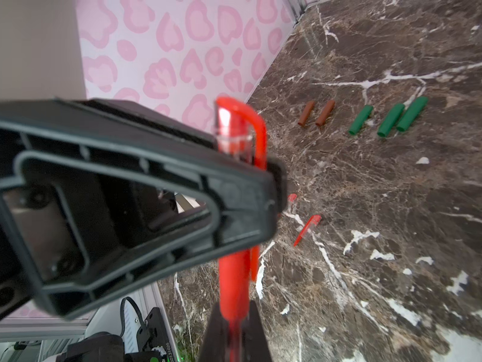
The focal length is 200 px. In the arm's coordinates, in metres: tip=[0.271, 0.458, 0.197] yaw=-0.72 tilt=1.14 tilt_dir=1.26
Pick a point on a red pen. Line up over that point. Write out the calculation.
Red pen: at (232, 282)
Going straight down, the gripper lands at: (229, 297)
Gap right in the image ≈ 0.020 m
Gap up in the image ≈ 0.003 m
Image right, in the arm's axes = (cos(yaw), sin(yaw)) = (cos(-0.72), sin(-0.72)) = (0.752, -0.659)
Image up, in the arm's axes = (-sin(yaw), cos(yaw)) = (0.659, 0.752)
Move = gap right × image right + gap up × image up = 0.020 × (0.752, -0.659) + 0.003 × (0.659, 0.752) = (0.017, -0.011) m
Target = tip + move = (0.271, 0.458) + (0.017, -0.011) = (0.288, 0.447) m
Distance to move = √(0.017² + (-0.011)²) = 0.02025 m
Lined up already (within 0.02 m)? 0.02025 ≥ 0.02, so no
